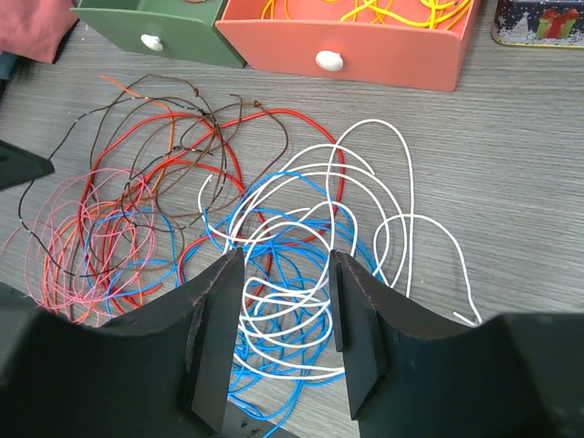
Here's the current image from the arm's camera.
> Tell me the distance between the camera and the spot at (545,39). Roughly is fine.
242 mm
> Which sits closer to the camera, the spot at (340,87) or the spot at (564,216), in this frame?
the spot at (564,216)
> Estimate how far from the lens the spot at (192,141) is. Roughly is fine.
350 mm
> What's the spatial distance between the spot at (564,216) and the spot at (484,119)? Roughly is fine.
83 mm
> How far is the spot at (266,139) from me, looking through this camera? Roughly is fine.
319 mm
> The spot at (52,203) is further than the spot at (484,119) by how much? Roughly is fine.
157 mm
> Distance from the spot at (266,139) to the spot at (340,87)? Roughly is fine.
77 mm
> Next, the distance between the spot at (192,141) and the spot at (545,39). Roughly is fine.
295 mm
